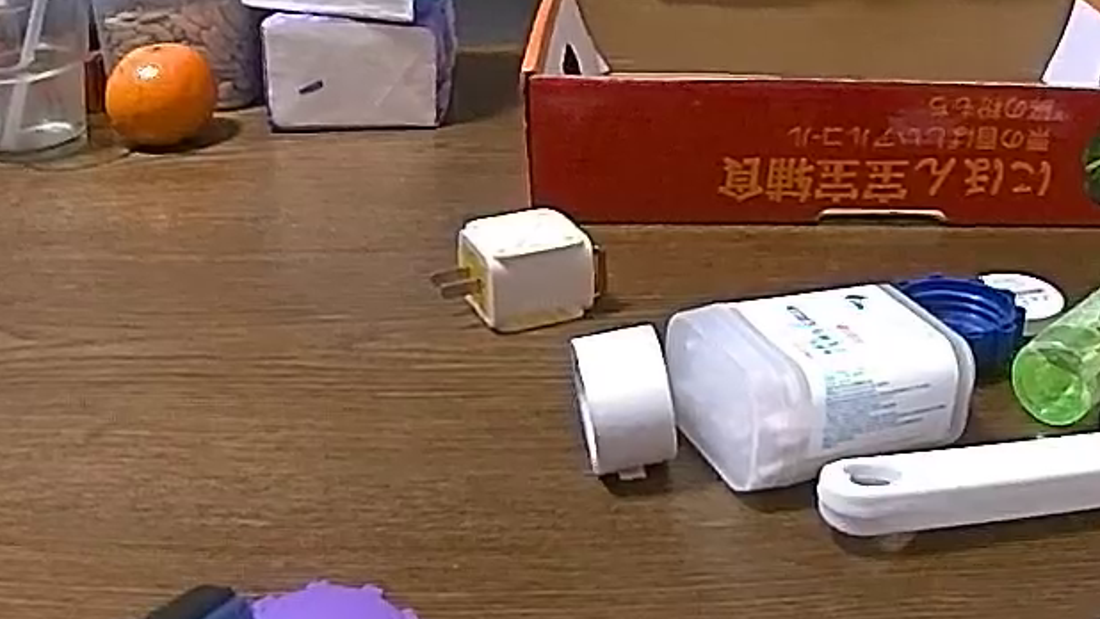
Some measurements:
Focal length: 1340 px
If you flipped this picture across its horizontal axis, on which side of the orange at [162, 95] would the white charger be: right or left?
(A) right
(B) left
(A)
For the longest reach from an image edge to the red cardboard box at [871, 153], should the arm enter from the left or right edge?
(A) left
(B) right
(A)
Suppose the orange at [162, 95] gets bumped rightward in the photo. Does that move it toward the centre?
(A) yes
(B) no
(A)
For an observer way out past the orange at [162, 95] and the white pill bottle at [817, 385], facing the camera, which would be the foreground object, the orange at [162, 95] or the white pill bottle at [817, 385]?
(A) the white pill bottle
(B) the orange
(B)
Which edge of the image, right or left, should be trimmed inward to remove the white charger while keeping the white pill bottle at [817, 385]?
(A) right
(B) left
(B)
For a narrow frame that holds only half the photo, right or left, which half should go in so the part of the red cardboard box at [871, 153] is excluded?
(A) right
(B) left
(B)
